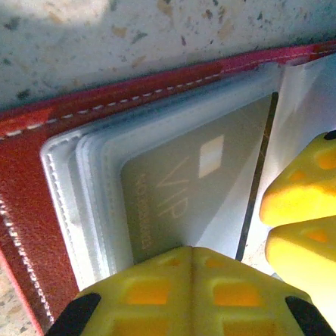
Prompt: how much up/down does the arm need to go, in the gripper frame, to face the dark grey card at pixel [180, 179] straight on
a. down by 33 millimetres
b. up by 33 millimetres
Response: b. up by 33 millimetres

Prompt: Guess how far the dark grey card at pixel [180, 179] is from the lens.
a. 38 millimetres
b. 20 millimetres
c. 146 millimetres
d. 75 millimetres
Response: d. 75 millimetres

